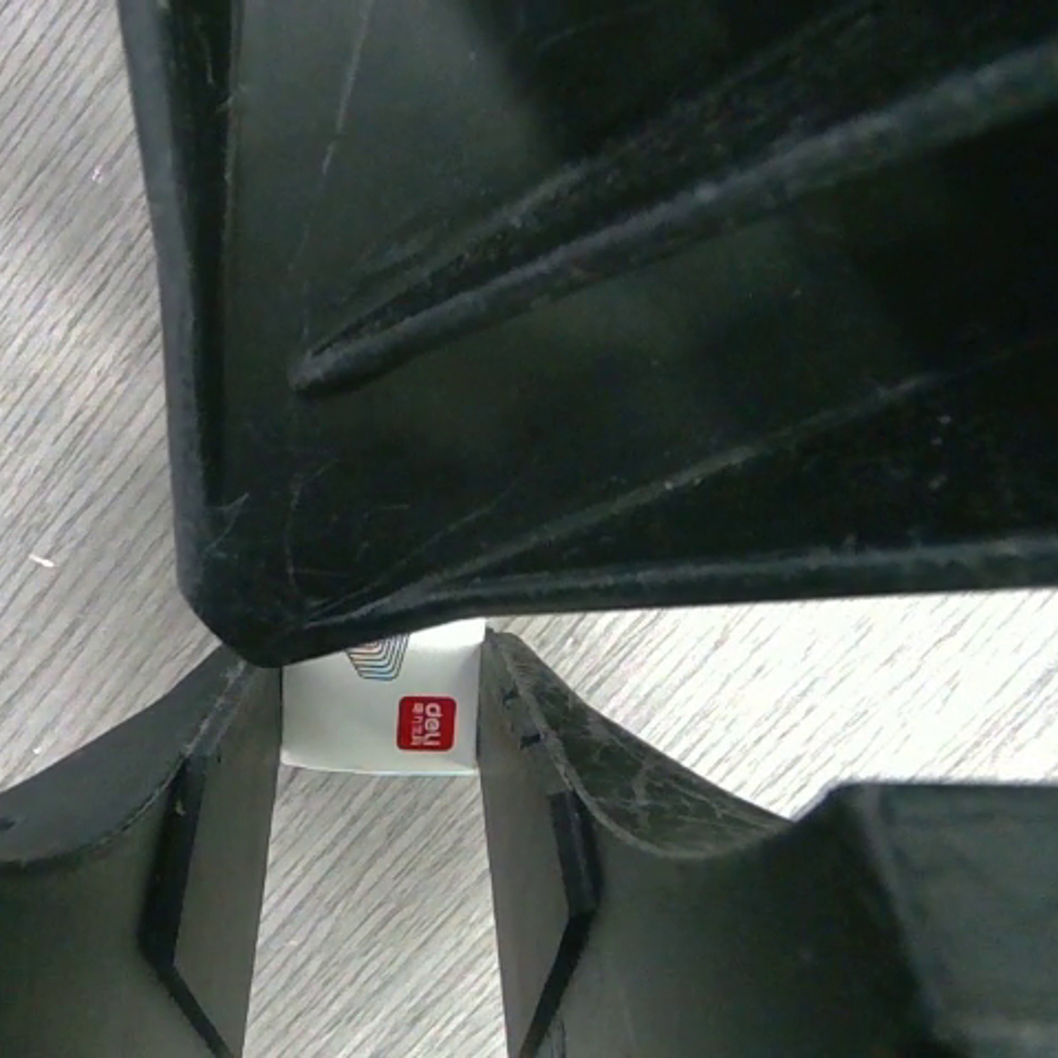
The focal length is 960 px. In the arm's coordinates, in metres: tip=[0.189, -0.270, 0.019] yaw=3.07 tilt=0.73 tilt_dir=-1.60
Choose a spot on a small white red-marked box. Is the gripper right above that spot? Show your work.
Small white red-marked box: pixel (375, 699)
Where the gripper would land: (371, 647)
Gap right in the picture ≈ 0.001 m
Gap up in the picture ≈ -0.006 m
Picture right, in the arm's axes = (cos(yaw), sin(yaw)) = (cos(3.07), sin(3.07)) = (-0.997, 0.072)
Picture up, in the arm's axes = (-sin(yaw), cos(yaw)) = (-0.072, -0.997)
Move = gap right × picture right + gap up × picture up = 0.001 × (-0.997, 0.072) + (-0.006) × (-0.072, -0.997) = (-0.001, 0.006) m
New position = tip + move = (0.189, -0.270) + (-0.001, 0.006) = (0.188, -0.264) m
Length of the move = √((-0.001)² + 0.006²) = 0.006 m
Lined up (within 0.02 m)? 0.006 < 0.02, so yes
